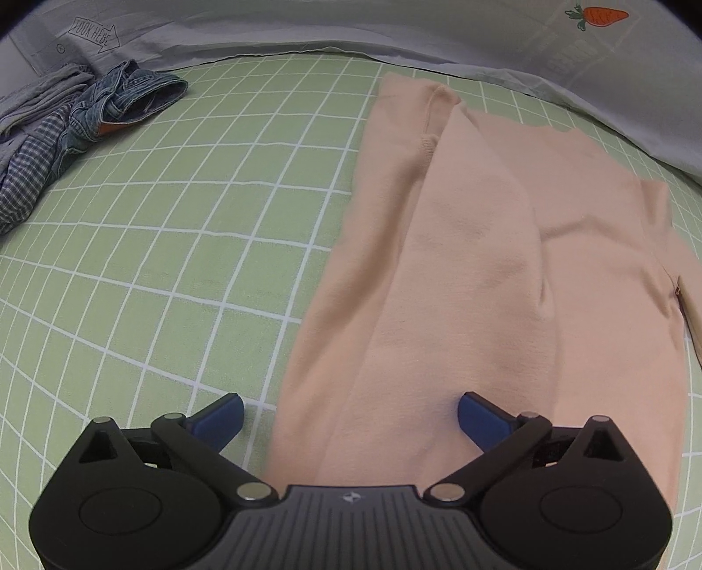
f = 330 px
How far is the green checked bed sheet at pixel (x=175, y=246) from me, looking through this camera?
19.7 cm.
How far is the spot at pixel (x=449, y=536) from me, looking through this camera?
4.7 cm.
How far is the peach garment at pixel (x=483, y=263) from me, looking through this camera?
14.9 cm.
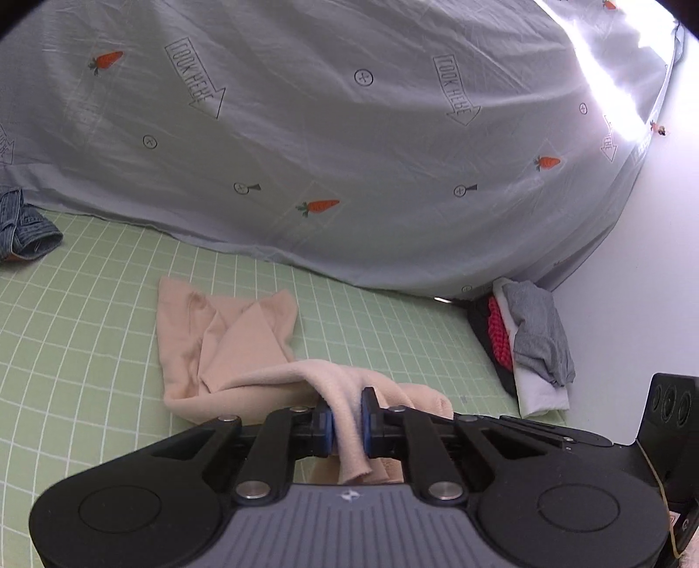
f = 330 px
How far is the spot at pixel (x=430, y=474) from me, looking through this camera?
6.5 cm.
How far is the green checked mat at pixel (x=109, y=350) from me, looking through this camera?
32.8 cm.
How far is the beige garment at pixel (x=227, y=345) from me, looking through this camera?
39.3 cm.
